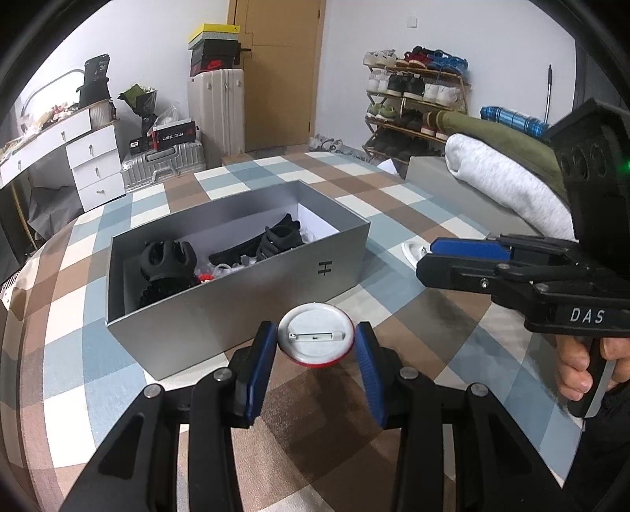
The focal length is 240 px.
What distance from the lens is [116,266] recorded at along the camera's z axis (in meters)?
0.131

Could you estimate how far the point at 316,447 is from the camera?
11.1 centimetres

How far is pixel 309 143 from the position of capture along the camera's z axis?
7.272 feet

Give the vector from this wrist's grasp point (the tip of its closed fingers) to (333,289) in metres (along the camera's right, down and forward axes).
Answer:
(0.015, -0.018, 0.061)

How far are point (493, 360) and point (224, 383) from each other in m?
0.206

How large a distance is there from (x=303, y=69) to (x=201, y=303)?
2432mm

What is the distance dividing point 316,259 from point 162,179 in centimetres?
127.1

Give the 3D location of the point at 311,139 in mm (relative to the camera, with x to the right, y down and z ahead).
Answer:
(-37, -1260, 2124)

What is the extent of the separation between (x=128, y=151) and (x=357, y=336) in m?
1.687

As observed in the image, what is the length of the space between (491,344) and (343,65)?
2296mm

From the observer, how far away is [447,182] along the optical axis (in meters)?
0.372

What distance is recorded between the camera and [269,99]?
1713 millimetres

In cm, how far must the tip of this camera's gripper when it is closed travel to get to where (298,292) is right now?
4.1

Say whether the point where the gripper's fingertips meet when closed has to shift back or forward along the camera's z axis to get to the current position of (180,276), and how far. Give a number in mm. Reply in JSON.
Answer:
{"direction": "forward", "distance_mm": 26}

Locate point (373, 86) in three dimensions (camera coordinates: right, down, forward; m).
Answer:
(0.376, -1.166, 1.195)

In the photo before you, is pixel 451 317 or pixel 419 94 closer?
pixel 451 317

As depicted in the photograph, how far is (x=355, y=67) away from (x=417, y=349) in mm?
2197

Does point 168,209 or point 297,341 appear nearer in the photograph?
point 297,341

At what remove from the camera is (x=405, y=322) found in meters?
0.185

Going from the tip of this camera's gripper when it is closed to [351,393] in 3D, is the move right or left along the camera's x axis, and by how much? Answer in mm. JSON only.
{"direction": "right", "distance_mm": 23}

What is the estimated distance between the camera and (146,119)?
1.091 meters

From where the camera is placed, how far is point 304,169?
0.431 m

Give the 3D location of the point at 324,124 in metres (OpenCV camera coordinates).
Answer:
(0.089, -1.401, 2.054)

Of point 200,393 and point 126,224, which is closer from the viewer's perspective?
point 200,393

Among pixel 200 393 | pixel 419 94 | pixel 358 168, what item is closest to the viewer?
pixel 200 393

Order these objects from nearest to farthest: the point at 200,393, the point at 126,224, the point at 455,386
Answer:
1. the point at 200,393
2. the point at 455,386
3. the point at 126,224

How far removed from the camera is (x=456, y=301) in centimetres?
20.6
